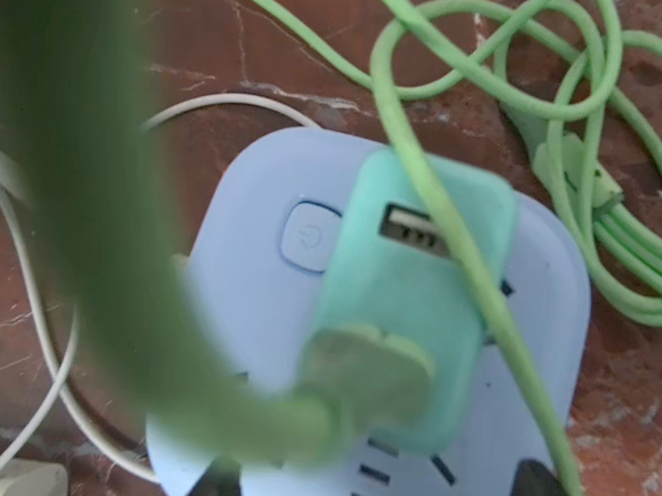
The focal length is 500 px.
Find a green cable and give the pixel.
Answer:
(61,55)

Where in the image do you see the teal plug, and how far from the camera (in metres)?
(409, 302), 0.074 metres

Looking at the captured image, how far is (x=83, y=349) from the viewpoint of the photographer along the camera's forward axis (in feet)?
0.615

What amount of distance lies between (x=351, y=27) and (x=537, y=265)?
3.73 inches

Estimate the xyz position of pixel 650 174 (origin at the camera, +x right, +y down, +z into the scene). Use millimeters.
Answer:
(90, -19, 134)

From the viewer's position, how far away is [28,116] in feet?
0.613

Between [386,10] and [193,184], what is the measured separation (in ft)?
0.277

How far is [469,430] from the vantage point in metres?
0.117

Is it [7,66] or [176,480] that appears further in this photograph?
[7,66]

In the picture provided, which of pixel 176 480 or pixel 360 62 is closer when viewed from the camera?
pixel 176 480

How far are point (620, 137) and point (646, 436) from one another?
7.7cm

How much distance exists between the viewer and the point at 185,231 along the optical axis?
0.577 feet

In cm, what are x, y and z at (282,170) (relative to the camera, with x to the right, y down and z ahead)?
(-1.2, -1.9, 13.1)

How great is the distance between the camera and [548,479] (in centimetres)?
8.6

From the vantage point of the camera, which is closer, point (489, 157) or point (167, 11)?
point (489, 157)

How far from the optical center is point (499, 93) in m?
0.121

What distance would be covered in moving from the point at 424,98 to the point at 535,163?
0.127 feet

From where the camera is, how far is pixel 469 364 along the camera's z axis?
0.238ft

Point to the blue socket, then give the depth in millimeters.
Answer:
(262, 334), 131 millimeters

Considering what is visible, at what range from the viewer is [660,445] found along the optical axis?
134 mm
